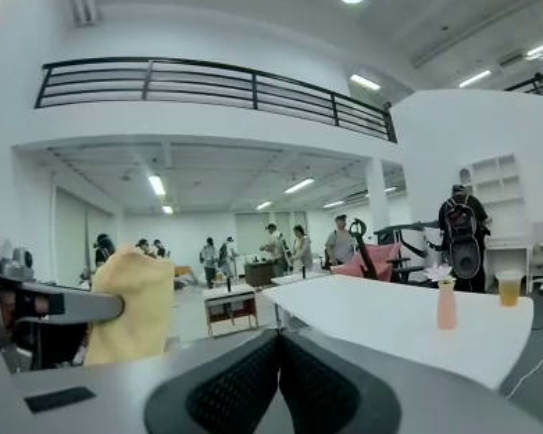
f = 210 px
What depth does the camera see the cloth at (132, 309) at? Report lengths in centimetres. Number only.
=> 19.4
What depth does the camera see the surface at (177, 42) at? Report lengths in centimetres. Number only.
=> 262.4
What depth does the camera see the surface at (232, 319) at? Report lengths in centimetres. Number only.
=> 231.2
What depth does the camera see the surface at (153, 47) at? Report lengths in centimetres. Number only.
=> 247.4
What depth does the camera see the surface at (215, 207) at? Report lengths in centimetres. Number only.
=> 571.0
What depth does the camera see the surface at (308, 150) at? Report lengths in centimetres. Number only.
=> 300.7
